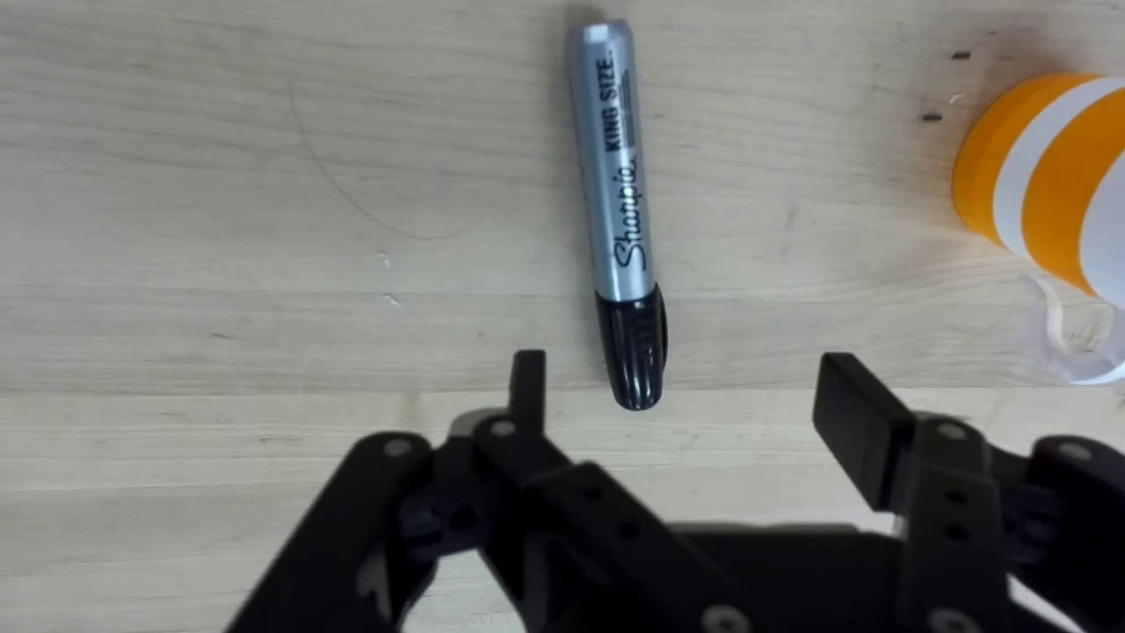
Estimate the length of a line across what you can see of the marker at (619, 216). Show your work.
True span ≈ 2.0 cm
Edges: (587, 220), (646, 213)
Apparent span = sqrt((646 - 587)^2 + (220 - 213)^2) = 59 px
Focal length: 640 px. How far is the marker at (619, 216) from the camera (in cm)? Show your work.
Depth = focal length * true span / apparent span = 640 * 2.0 / 59 = 21.7 cm
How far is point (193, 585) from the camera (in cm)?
27.5
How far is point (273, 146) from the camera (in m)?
0.20
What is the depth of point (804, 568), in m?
0.09
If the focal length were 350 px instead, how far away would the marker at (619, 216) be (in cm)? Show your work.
Depth = focal length * true span / apparent span = 350 * 2.0 / 59 = 11.9 cm
